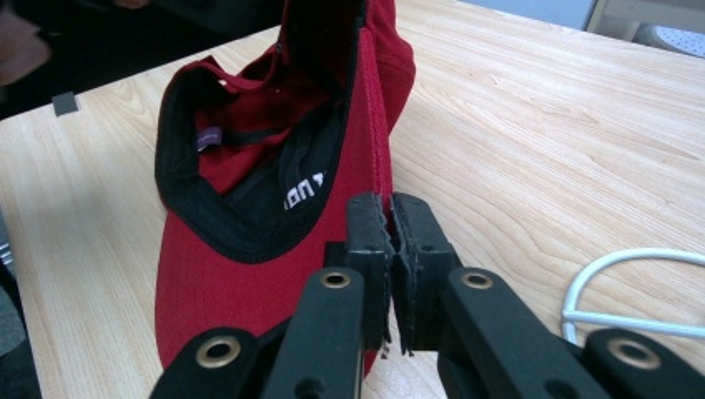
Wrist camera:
I'd like the distance from the camera to pixel <158, 226>.
Options: 4.6 inches | 9.9 inches
Answer: 9.9 inches
Looking at this photo, what's the depth of pixel <554, 147>?
Options: 11.3 inches | 5.7 inches
Answer: 11.3 inches
camera distance: pixel <88, 200> less than pixel <438, 27>?
Options: No | Yes
Answer: Yes
How much farther from the camera is pixel <463, 50> than pixel <624, 192>?
Options: 69.1 inches | 6.8 inches | 32.0 inches | 14.8 inches
Answer: 6.8 inches
How far does pixel <624, 192> sit from pixel <463, 50>?
Options: 17.4 inches | 9.8 inches
Answer: 9.8 inches
I need to know: is pixel <522, 138> over 20 inches from the camera?
Options: Yes | No
Answer: No
Calculate the distance from pixel <522, 138> to pixel <88, 200>.
Options: 13.7 inches | 7.2 inches
Answer: 13.7 inches
